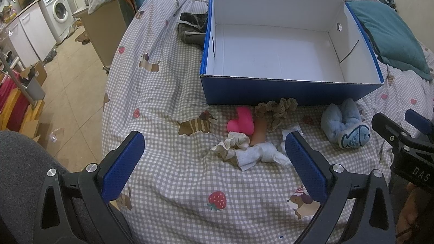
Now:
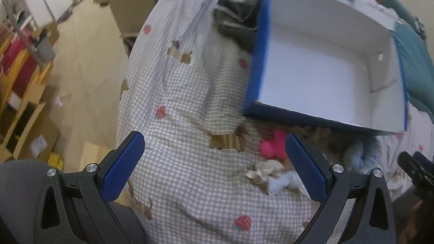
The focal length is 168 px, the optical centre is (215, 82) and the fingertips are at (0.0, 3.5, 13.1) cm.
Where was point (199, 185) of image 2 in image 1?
[171, 168]
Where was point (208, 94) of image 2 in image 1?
[175, 91]
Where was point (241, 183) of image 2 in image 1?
[210, 160]
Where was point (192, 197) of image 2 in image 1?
[165, 179]
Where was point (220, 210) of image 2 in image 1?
[192, 189]
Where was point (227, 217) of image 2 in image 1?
[199, 194]
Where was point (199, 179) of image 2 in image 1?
[171, 163]
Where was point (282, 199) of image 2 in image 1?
[257, 173]
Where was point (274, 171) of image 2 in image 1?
[238, 142]
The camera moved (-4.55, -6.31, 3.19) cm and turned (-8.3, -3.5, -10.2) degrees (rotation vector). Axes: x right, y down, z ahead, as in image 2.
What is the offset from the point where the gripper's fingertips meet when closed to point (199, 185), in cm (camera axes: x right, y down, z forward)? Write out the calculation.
In image 1: (171, 168)
Lens distortion: too large to triangulate
Depth ~ 20.2 cm
Right of the camera ~ -2.2 cm
Down from the camera ~ 14.3 cm
From the fingertips = (right, down, depth) - fingertips = (-2.2, 14.3, 20.2) - (0.0, 3.5, 13.1) = (-2.2, 10.8, 7.1) cm
Between the fingers? no
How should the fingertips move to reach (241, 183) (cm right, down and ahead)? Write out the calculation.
In image 1: (210, 160)
Lens distortion: too large to triangulate
Depth ~ 19.7 cm
Right of the camera ~ 3.6 cm
Down from the camera ~ 13.8 cm
From the fingertips = (right, down, depth) - fingertips = (3.6, 13.8, 19.7) - (0.0, 3.5, 13.1) = (3.6, 10.3, 6.6) cm
Between the fingers? no
